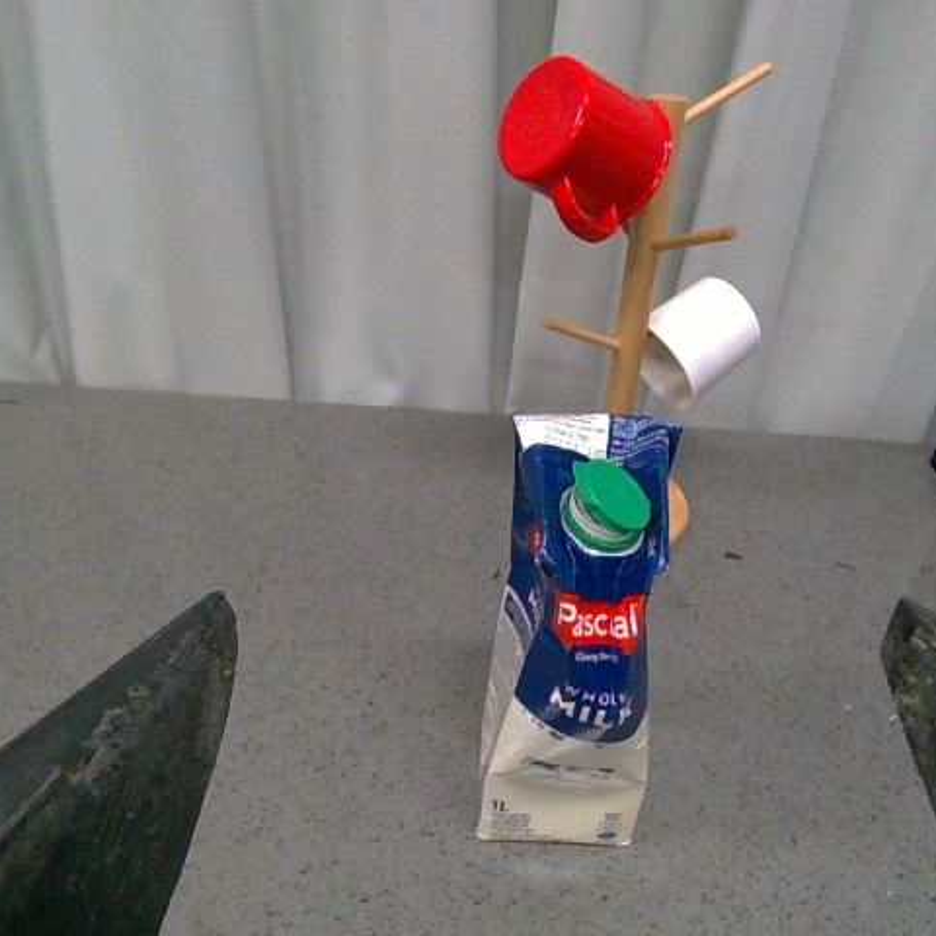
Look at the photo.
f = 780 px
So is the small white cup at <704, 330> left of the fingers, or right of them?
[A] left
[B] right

[B]

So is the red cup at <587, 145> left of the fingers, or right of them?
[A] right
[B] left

[A]

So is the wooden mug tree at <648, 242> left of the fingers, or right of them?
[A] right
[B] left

[A]

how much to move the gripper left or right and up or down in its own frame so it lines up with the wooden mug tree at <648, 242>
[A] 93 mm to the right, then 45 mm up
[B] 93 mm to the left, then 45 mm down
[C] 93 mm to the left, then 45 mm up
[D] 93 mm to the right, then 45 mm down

[D]

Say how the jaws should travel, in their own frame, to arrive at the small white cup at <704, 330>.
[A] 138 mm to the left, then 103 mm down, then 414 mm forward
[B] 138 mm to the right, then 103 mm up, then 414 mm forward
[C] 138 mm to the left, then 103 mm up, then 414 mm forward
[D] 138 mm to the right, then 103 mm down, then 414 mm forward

[D]

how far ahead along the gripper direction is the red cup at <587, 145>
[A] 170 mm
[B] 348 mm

[B]

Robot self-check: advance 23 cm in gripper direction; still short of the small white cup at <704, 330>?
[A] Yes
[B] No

[A]

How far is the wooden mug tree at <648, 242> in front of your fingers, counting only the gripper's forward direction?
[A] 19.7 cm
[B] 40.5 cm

[B]

